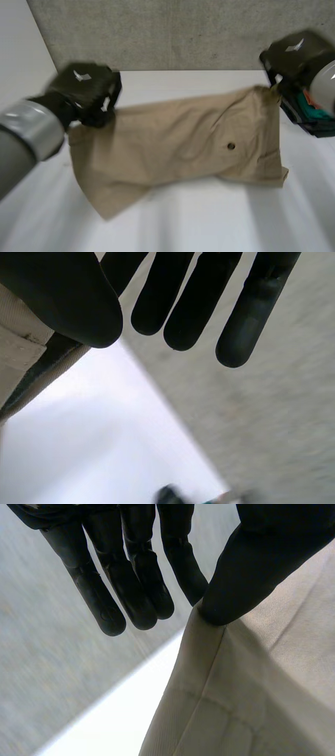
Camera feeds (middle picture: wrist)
the surface at (264, 497) observed depth (m):
0.75
the surface at (163, 437) range from camera (m):
0.66
the surface at (193, 460) camera depth (m):
0.72
the surface at (156, 456) to the surface at (293, 416) dist (m):
0.32
d(the surface at (264, 497), the surface at (236, 371)) (m):
0.32
more remote of the surface at (236, 371) and the surface at (156, 456):
surface at (236, 371)
